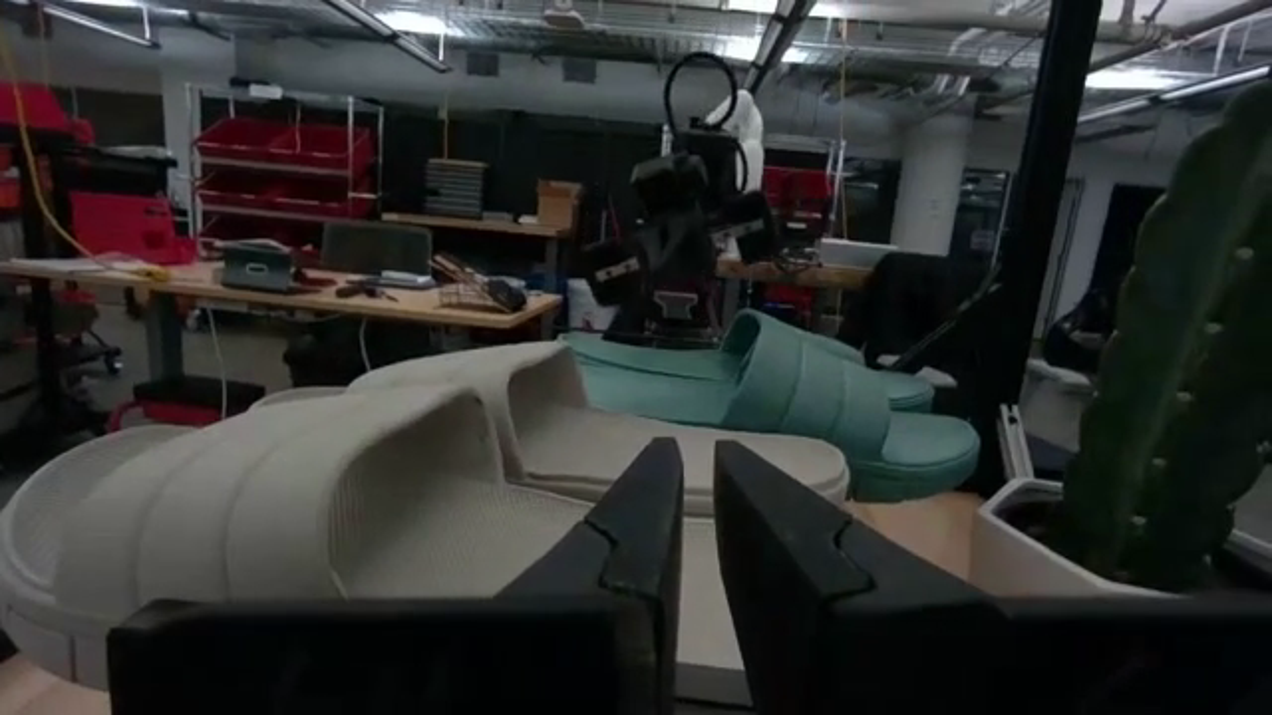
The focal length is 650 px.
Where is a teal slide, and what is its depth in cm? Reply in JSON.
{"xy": [784, 386], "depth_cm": 33.5}
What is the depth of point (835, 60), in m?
4.587
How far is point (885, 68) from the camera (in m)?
4.607
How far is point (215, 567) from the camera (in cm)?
14.4
